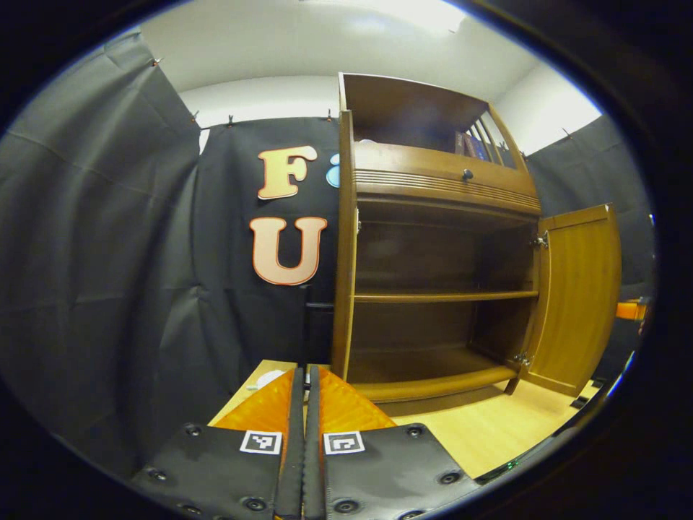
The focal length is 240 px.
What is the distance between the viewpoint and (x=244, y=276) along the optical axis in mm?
973

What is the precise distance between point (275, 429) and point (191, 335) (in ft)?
3.274

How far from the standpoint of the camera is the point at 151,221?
23.67 inches

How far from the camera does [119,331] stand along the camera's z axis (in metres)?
0.417

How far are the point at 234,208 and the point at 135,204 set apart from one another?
1.633 feet

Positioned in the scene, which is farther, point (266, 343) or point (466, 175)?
point (266, 343)

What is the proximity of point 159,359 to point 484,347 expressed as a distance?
1266mm

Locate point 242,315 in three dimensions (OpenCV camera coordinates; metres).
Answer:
(-0.479, 0.295, 0.965)

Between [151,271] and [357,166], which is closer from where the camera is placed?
[357,166]

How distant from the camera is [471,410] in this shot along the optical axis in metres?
0.434

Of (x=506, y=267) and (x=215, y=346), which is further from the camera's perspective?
(x=215, y=346)

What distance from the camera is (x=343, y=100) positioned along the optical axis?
0.536 meters

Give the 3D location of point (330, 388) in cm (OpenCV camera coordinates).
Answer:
(-0.6, 7.5, 10.1)

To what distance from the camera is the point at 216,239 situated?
0.945 metres

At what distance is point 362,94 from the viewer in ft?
2.187

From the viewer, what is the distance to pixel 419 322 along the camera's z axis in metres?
0.844

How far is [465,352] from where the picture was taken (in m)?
0.769

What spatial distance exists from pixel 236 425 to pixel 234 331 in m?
1.077

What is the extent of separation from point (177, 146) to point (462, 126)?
4.188 feet

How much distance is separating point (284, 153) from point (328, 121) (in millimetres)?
337

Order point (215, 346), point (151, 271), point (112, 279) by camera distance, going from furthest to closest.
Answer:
point (215, 346) → point (151, 271) → point (112, 279)

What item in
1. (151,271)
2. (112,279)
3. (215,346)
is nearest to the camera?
(112,279)

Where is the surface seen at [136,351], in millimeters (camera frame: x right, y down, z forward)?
(-705, 365, 486)
